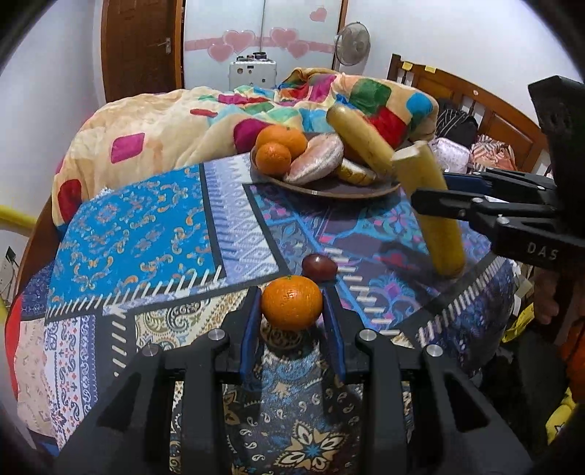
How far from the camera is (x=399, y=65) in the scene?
1177mm

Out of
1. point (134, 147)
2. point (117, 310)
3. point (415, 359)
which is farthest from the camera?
point (134, 147)

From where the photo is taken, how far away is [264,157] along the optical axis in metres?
0.216

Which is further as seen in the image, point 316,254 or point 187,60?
point 187,60

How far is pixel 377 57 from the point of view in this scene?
1.342m

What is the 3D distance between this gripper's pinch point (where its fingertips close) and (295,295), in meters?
0.023

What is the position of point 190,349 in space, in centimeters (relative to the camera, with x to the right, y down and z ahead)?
(-3.7, 4.1, 6.6)

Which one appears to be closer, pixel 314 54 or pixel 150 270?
pixel 150 270

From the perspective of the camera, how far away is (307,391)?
0.106 metres

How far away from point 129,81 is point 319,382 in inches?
111.80

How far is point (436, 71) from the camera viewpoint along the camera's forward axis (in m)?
0.939

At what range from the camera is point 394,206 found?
23.9 cm

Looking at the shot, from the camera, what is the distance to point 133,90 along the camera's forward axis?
1.576m

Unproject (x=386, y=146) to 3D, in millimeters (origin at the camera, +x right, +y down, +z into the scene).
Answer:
(104, -100, 223)

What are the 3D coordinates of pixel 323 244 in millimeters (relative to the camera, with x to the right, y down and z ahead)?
(26, 7, 192)

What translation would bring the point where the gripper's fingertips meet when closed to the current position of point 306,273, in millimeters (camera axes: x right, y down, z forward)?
(10, -8, 30)

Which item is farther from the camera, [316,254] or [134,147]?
[134,147]

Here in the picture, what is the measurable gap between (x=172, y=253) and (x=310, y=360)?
0.457 feet

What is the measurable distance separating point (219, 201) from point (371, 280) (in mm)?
166

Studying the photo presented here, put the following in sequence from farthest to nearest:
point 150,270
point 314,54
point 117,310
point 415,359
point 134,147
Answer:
1. point 314,54
2. point 134,147
3. point 150,270
4. point 117,310
5. point 415,359

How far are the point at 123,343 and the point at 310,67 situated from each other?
7.741 feet

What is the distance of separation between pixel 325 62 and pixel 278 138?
7.257 ft

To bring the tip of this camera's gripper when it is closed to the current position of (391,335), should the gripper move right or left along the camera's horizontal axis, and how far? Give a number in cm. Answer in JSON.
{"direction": "right", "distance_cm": 6.7}

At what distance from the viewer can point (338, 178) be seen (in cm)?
26.0

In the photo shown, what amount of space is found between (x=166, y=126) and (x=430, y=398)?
2.008 ft

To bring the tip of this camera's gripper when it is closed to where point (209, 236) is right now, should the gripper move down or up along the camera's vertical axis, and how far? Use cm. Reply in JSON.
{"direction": "up", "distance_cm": 3.4}

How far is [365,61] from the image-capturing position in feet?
4.823
